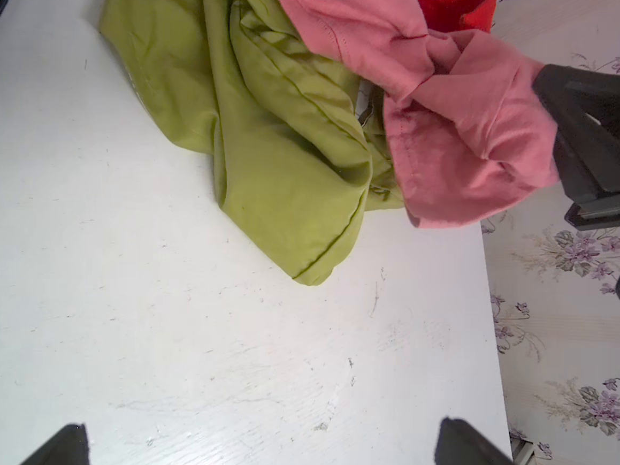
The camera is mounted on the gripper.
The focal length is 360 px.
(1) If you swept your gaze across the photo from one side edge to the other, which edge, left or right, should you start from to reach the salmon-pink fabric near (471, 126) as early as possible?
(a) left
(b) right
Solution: b
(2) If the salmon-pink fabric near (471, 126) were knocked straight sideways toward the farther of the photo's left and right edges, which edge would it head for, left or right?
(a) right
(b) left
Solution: b
